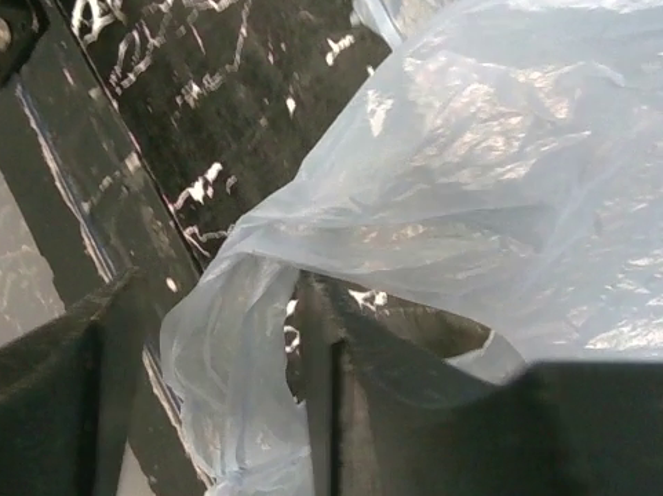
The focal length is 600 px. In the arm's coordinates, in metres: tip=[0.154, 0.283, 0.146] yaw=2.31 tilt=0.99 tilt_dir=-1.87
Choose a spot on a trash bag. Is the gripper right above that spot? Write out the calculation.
Trash bag: pixel (564, 182)
Going straight down, the gripper lands at: (416, 232)
Offset right in the image ~ 0.061 m
Offset up in the image ~ 0.024 m
Image right, in the arm's axes = (cos(yaw), sin(yaw)) = (cos(2.31), sin(2.31)) = (-0.674, 0.739)
Image up, in the arm's axes = (-sin(yaw), cos(yaw)) = (-0.739, -0.674)
Move = offset right * image right + offset up * image up = 0.061 * (-0.674, 0.739) + 0.024 * (-0.739, -0.674) = (-0.059, 0.029) m
New position = tip + move = (0.154, 0.283) + (-0.059, 0.029) = (0.095, 0.312) m
Length of the move = sqrt((-0.059)**2 + 0.029**2) = 0.066 m
Lined up (within 0.02 m)? 0.066 >= 0.02, so no
